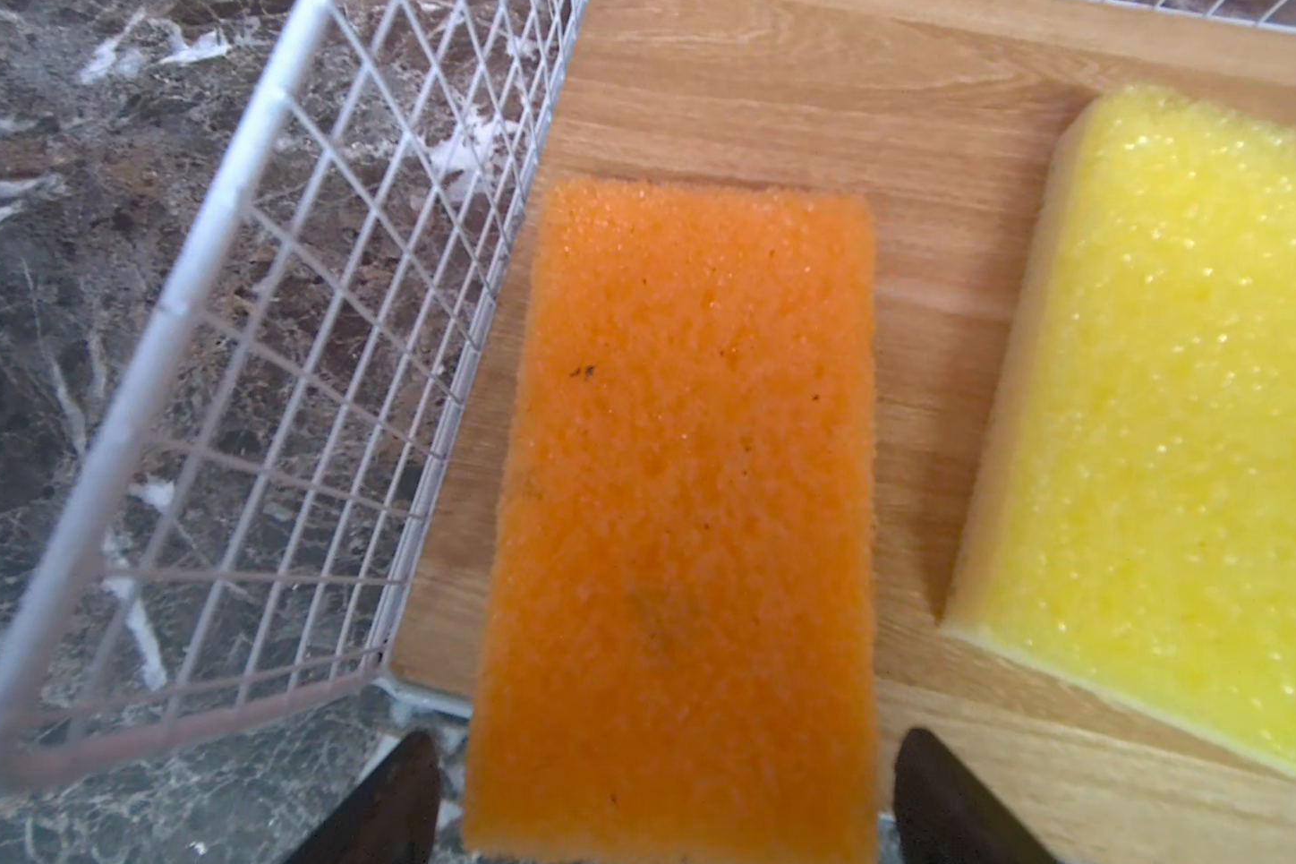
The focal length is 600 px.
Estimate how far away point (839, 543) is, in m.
0.106
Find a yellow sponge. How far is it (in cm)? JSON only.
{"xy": [1214, 437], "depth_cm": 10.9}
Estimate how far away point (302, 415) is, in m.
0.150
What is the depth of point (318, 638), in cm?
13.7
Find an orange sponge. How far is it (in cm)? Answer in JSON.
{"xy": [684, 502], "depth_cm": 10.9}
